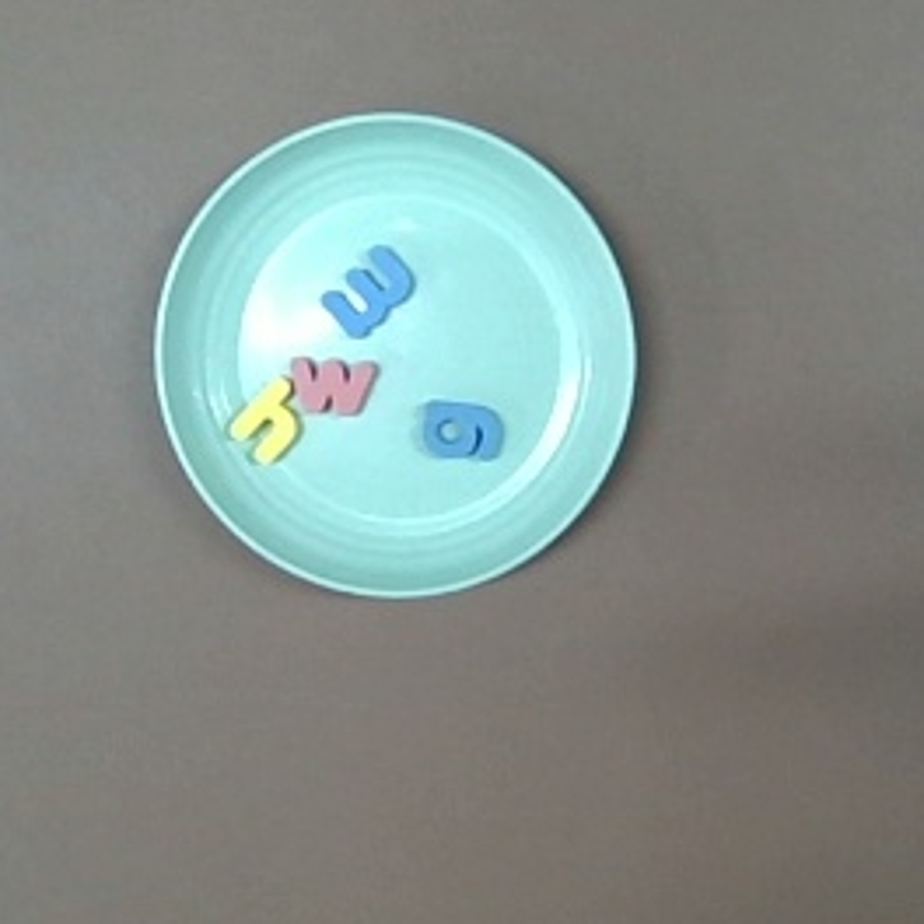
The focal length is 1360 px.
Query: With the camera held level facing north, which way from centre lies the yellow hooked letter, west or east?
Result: west
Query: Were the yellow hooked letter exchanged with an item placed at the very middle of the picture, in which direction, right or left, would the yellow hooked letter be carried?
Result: right
